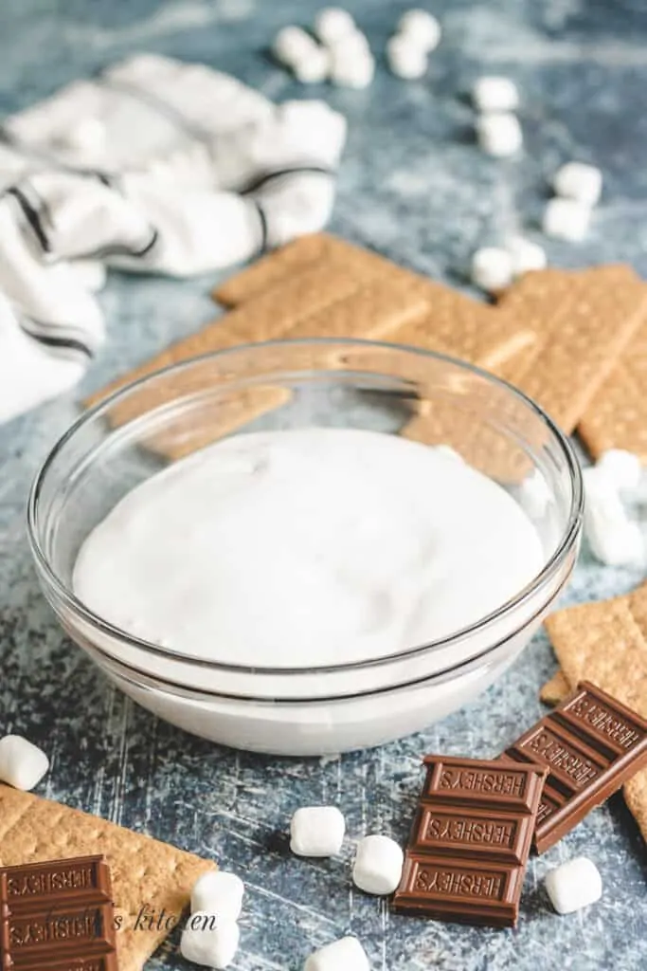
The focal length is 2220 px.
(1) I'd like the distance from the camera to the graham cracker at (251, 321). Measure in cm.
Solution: 88.0
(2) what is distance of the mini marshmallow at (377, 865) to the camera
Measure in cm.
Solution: 64.1
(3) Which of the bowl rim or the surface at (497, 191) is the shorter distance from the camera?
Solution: bowl rim
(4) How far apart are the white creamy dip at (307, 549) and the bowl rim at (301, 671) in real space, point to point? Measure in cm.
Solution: 7.3
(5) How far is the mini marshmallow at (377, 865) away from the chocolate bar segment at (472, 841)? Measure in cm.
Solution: 2.8
